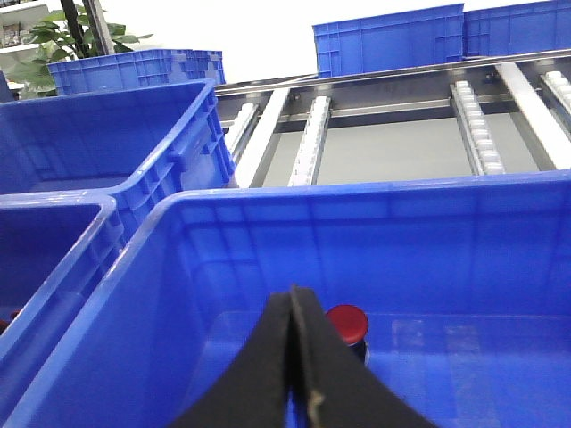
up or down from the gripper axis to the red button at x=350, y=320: down
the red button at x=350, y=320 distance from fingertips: 273mm
